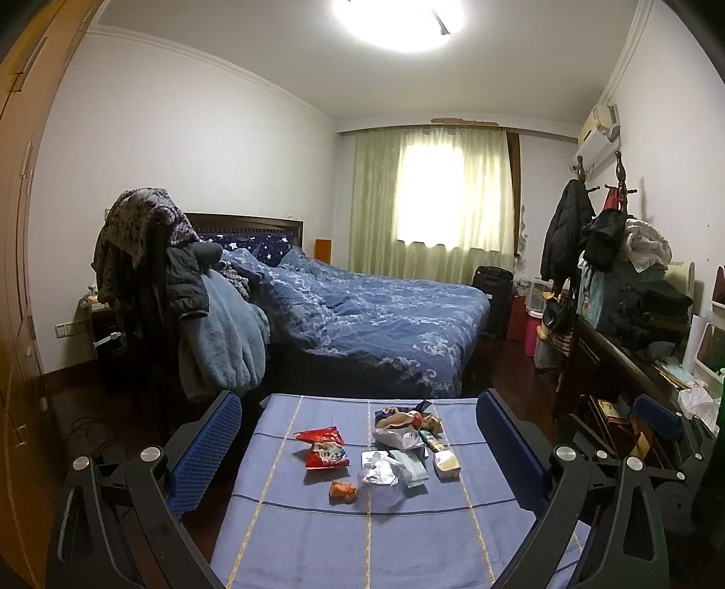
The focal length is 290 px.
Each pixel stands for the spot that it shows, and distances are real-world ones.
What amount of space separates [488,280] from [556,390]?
4.610 feet

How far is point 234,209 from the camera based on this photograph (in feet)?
7.87

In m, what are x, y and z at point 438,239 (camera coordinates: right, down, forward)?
(0.903, -0.665, 3.318)

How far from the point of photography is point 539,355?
6.810ft

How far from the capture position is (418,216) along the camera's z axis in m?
3.39

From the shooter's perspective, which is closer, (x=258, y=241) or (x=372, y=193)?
(x=258, y=241)

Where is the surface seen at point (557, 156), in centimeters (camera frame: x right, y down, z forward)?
(231.2, -166.8, 255.4)

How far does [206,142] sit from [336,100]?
1.73 m

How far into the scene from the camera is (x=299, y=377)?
0.94 metres

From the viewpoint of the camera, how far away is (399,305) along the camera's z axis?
140.0cm

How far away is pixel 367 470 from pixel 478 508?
0.644 ft

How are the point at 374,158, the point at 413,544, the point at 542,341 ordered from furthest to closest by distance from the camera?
the point at 374,158 → the point at 542,341 → the point at 413,544

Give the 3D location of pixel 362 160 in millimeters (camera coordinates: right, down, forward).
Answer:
(10, -1795, 3587)

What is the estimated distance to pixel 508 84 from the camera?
1932 mm

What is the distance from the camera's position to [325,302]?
45.29 inches

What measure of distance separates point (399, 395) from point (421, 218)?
2915mm

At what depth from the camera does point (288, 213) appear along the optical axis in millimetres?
3077

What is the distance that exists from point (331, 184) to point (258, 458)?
376.6 centimetres

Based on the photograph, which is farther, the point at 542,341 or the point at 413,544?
the point at 542,341

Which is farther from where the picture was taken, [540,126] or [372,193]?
[372,193]

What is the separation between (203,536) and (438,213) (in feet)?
11.52

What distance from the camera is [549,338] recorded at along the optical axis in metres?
1.90

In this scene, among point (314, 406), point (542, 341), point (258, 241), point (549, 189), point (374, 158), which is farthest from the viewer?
point (374, 158)
